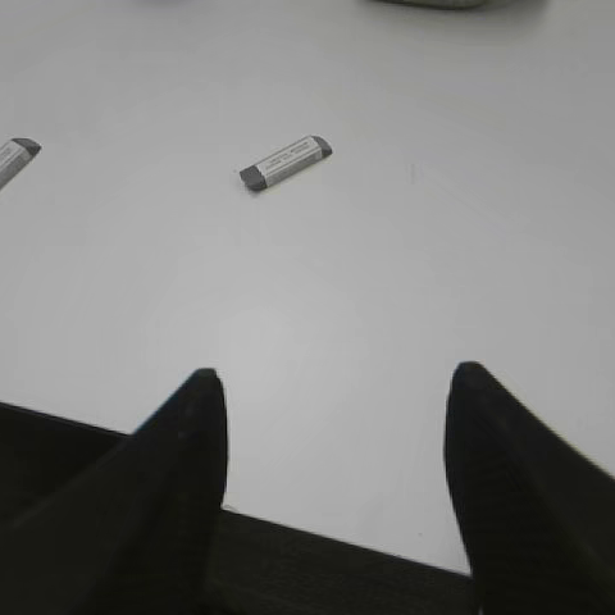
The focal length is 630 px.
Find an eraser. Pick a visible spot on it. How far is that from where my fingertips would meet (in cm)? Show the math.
Where the fingertips would meet: pixel (338, 415), depth ≈ 12.1 cm
Eraser: pixel (309, 150), depth ≈ 41.6 cm
Ahead = object depth - fingertip depth = 41.6 - 12.1 = 29.5 cm
Right of the fingertips ≈ -2.2 cm
Down from the fingertips ≈ -11.4 cm
Distance = sqrt(ahead^2 + right^2 + down^2) = sqrt(29.5^2 + (-2.2)^2 + (-11.4)^2) = 31.7 cm
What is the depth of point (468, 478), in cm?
10.5
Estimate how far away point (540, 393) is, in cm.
34.1
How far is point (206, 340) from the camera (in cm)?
36.4
